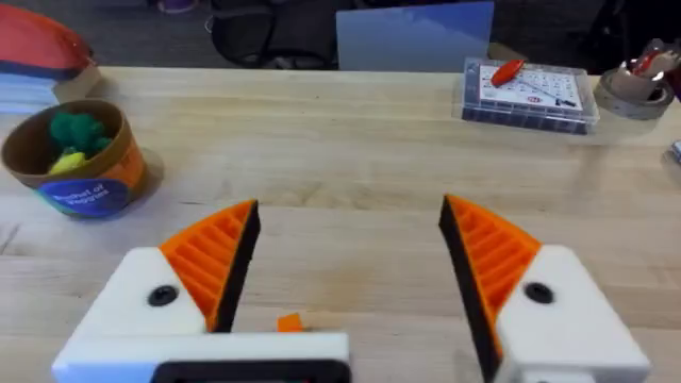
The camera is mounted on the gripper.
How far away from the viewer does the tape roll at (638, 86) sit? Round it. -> 59 centimeters
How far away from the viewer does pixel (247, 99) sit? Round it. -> 66 centimeters
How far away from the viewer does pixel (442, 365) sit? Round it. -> 38 centimeters
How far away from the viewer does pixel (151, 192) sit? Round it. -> 53 centimeters
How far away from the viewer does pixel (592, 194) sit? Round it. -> 51 centimeters
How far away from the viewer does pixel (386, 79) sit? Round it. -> 69 centimeters
